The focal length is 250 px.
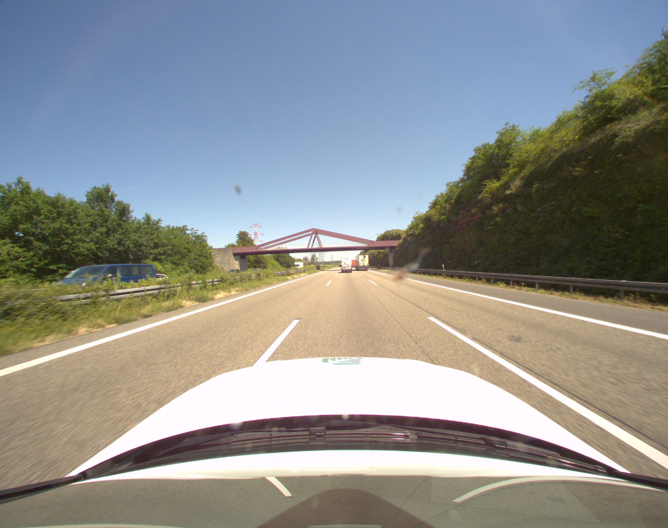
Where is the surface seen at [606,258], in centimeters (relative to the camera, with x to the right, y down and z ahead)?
(1305, -17, 1220)

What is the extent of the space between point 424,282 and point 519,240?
7.56 m

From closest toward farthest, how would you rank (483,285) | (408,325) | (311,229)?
(408,325) → (483,285) → (311,229)

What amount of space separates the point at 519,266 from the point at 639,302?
9.44 metres

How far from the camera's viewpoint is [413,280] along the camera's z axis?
874 inches

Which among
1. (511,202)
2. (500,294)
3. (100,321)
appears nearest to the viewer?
(100,321)

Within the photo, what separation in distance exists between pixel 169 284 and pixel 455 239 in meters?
28.8

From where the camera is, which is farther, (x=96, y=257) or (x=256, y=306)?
(x=96, y=257)

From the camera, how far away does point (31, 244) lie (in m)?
27.3

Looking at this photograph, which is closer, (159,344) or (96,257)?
(159,344)

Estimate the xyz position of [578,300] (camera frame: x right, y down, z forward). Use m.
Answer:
(9.04, 1.40, 9.42)

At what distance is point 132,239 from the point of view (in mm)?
35156

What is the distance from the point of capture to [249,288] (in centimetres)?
1651

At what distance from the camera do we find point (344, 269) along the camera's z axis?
150 ft

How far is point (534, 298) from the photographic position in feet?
33.4

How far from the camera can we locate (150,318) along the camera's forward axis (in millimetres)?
7538

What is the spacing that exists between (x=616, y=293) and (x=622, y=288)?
9.51 feet

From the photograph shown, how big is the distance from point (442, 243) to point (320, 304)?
92.7ft

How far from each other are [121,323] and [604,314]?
13.5 m

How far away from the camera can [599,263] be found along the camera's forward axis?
38.3 feet

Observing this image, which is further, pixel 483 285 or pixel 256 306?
pixel 483 285

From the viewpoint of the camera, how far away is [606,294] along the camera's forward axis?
1097 cm

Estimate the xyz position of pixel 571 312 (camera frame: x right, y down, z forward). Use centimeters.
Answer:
(680, 143, 731)
